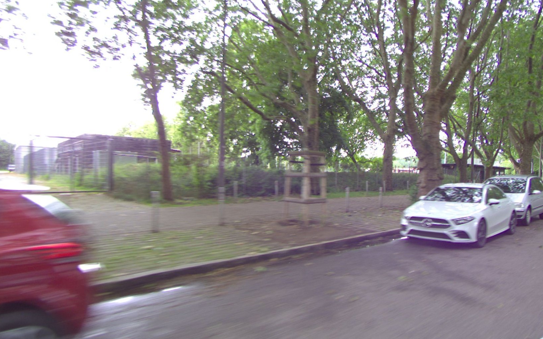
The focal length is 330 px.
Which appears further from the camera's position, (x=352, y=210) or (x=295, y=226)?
(x=352, y=210)

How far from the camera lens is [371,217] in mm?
10971

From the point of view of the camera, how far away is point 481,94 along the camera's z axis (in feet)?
129

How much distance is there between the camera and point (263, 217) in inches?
403

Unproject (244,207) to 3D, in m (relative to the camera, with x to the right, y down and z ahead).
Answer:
(-1.02, 1.38, 12.42)

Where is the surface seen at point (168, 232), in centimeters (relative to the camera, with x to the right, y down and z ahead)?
(-238, 140, 767)

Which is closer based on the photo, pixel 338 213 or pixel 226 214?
pixel 226 214

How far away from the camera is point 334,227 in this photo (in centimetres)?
841

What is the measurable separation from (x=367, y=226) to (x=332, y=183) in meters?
15.3

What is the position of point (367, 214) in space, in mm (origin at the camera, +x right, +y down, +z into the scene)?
(3465, 1563, 11801)

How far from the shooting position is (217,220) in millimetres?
9438

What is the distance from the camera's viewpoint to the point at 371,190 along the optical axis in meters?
23.3

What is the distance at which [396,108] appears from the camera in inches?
934

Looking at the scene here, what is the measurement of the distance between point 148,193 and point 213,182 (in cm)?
430

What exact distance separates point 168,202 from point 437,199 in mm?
9747

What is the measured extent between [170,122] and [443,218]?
47.8 m

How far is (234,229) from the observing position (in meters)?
8.27

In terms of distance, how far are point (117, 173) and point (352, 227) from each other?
39.2 ft

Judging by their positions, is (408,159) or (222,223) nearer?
(222,223)

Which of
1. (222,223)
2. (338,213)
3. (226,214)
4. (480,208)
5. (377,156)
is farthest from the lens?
(377,156)

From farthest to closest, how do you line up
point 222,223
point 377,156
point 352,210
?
point 377,156 > point 352,210 > point 222,223

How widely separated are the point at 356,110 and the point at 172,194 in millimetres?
25293

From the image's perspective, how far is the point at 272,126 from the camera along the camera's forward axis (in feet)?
88.6
